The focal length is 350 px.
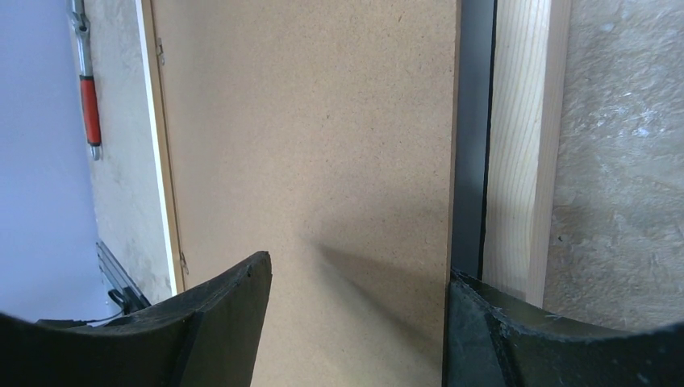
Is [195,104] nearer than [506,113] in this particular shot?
No

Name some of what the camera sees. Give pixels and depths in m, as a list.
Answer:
- dark strip (472,121): 0.121 m

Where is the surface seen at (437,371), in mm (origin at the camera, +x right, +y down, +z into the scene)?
(32, 62, 125)

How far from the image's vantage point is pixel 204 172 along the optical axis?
0.876 feet

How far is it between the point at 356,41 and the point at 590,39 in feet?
0.254

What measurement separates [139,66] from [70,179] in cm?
43.3

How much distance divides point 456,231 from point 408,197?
23mm

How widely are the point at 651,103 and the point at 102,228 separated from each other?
831 mm

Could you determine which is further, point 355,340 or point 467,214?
point 355,340

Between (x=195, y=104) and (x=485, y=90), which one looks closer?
(x=485, y=90)

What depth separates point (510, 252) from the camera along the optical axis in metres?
0.119

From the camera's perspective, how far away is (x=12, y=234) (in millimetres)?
630

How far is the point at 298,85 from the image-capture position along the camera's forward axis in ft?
0.549

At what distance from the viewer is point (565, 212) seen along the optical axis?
11.5 cm

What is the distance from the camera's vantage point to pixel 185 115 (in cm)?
28.1

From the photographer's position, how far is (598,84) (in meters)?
0.104

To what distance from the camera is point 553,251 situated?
120 mm

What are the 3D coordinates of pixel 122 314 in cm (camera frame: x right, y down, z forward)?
(-37.0, 18.9, 56.7)
